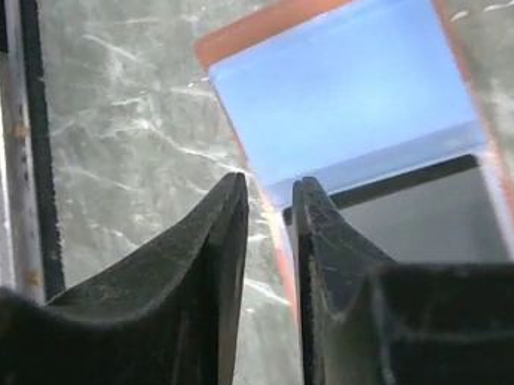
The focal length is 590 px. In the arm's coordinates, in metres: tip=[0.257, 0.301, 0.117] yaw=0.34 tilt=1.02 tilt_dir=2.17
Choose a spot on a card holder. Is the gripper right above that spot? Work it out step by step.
Card holder: pixel (342, 81)
Going straight down, the gripper lands at: (377, 174)
Error right in the picture ≈ -0.010 m
Error up in the picture ≈ 0.037 m
Picture right, in the arm's axes = (cos(yaw), sin(yaw)) = (cos(0.34), sin(0.34)) = (0.943, 0.333)
Picture up, in the arm's axes = (-sin(yaw), cos(yaw)) = (-0.333, 0.943)
Move = error right × picture right + error up × picture up = -0.010 × (0.943, 0.333) + 0.037 × (-0.333, 0.943) = (-0.022, 0.032) m
New position = tip + move = (0.257, 0.301) + (-0.022, 0.032) = (0.235, 0.333) m
Length of the move = √((-0.022)² + 0.032²) = 0.039 m
Lined up (within 0.02 m)? 0.039 ≥ 0.02, so no
